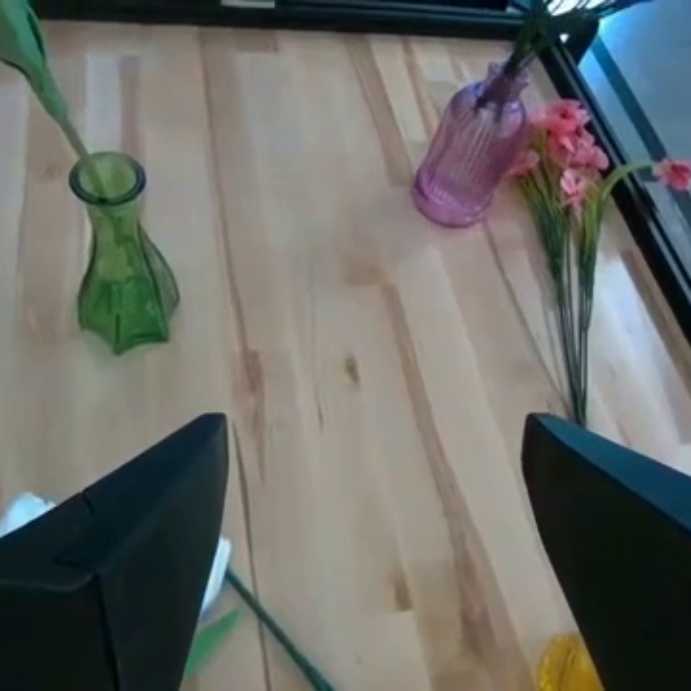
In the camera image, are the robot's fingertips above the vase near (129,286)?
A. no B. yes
A. no
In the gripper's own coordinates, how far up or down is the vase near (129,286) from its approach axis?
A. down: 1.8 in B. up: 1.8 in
A. down: 1.8 in
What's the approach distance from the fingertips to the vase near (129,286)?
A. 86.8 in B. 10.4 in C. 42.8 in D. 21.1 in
B. 10.4 in
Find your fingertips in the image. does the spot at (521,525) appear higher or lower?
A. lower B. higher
A. lower
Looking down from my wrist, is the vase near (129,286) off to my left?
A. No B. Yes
B. Yes
